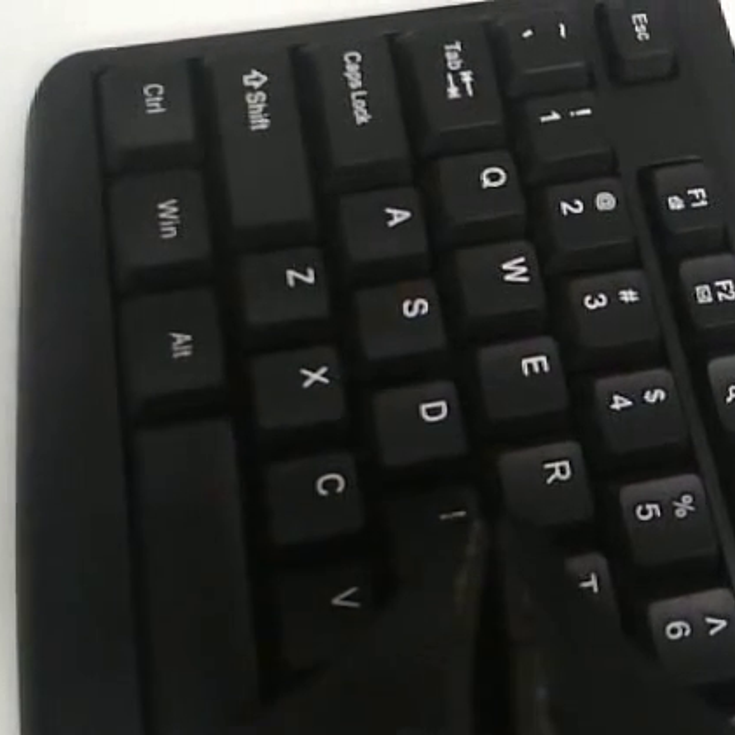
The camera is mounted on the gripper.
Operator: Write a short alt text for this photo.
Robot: A close-up of the left side of a black computer keyboard, turned sideways, with dark gripper fingers reaching over the keys.
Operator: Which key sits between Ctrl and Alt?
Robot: The Win key is between Ctrl and Alt.
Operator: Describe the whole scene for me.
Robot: The left part of a black keyboard with white lettering fills most of the view, rotated so its letters read sideways. It rests on a pale surface that shows at the edges. Dark, blurry gripper fingers come in from the bottom and cover some of the keys.
Operator: how far away is the keyboard near (323, 315) from the camera in this shot
Measure in inches. Roughly is fine.
Robot: 6in.
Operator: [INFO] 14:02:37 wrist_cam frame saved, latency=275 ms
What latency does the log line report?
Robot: 275 ms
Operator: Should the jaws be shifted right to match up with the keyboard near (323, 315)? Return a boolean.
Robot: False
